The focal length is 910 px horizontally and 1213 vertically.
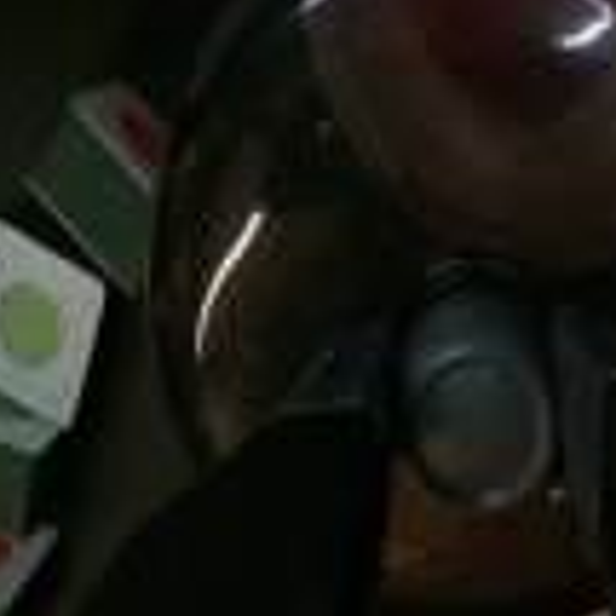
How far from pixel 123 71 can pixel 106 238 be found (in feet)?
0.155

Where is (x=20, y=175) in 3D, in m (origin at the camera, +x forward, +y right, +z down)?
(0.281, -0.085, -0.030)

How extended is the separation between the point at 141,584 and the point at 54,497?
0.215m

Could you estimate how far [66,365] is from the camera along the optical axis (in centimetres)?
26.7

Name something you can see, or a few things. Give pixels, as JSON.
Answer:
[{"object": "dark glass pot lid", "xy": [492, 100]}]

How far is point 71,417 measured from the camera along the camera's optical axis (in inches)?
10.71

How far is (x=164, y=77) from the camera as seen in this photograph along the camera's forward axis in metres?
0.267

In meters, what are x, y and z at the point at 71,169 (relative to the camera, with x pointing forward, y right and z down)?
(0.237, -0.059, -0.026)

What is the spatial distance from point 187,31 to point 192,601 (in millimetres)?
201

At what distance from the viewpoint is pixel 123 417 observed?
0.294m

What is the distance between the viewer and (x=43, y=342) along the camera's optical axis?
10.49 inches

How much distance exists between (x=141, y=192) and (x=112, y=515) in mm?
99

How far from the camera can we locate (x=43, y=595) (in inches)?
11.78

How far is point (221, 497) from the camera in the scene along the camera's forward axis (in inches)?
3.76

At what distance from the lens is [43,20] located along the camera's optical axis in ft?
0.887
